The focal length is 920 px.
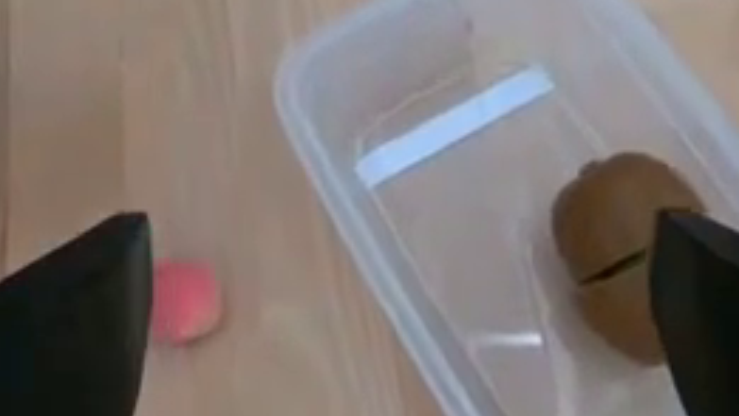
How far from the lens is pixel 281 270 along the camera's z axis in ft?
1.11

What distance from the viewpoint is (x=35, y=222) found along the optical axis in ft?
1.14

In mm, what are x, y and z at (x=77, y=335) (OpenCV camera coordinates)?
(-26, 11, 82)

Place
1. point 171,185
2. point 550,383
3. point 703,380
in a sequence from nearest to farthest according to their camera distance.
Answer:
point 703,380
point 550,383
point 171,185

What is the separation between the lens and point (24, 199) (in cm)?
35.1

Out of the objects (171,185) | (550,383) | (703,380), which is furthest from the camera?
(171,185)

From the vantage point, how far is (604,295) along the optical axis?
29.4cm

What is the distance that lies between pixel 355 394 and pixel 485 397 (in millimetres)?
44

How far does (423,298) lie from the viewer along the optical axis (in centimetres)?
33.4

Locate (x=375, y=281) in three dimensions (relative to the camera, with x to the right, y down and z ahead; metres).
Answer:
(0.001, 0.022, 0.286)

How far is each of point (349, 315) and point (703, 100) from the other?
0.14 metres

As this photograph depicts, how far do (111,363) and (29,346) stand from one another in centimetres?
1.9

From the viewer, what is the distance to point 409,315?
0.28 metres

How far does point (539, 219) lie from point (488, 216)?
0.060 ft

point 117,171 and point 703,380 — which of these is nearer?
point 703,380

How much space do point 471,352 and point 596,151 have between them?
0.09 m

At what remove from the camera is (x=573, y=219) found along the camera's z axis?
0.30 meters

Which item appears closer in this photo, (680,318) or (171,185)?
(680,318)

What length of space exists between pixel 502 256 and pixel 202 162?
11.8cm

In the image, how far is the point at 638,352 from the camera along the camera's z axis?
0.977ft

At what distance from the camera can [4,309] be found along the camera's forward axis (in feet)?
0.26

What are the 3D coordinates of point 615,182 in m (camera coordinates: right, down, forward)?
(0.077, -0.009, 0.297)

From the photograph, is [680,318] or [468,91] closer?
[680,318]
